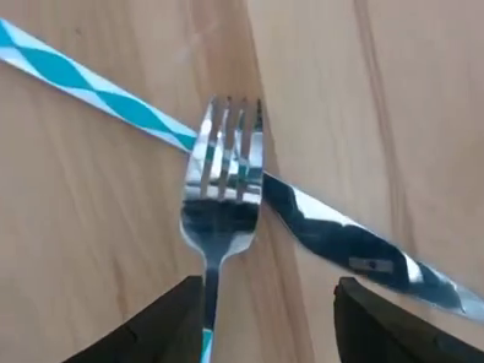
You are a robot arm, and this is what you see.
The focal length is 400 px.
What about the fork at x=223, y=179, within 10 centimetres of the jaw tips?

yes

The gripper must shift which way to line up with the utensil at x=330, y=233, left or right?

right

how far is the striped handle at x=11, y=44 off the gripper centerline, left or right in cm?

9.5 centimetres left

What vertical correction in the tool frame aligns the tool tip with the striped handle at x=11, y=44 in cm?

6.7 centimetres up

if the hand moves 3 centimetres straight ahead, does it still fall short of the striped handle at x=11, y=44

yes

What's the approach-axis offset to the utensil at x=330, y=233 from the fingertips in cm?

4.0 centimetres

